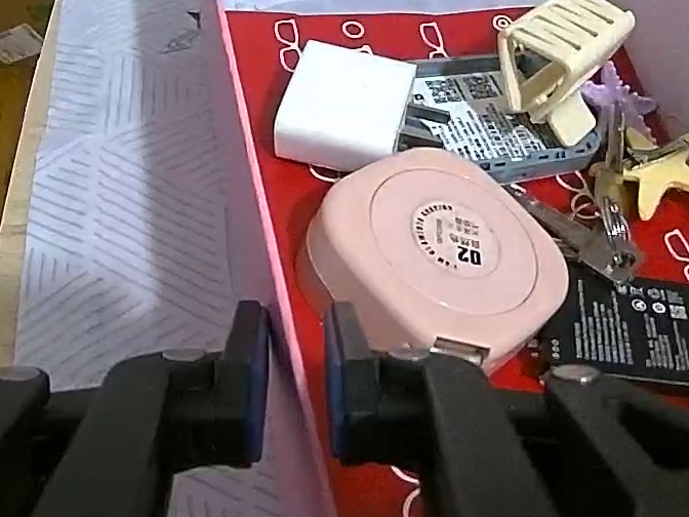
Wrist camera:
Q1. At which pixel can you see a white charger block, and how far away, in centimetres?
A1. <343, 108>, 26.9 cm

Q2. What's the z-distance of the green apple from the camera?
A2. I don't see any green apple in this image.

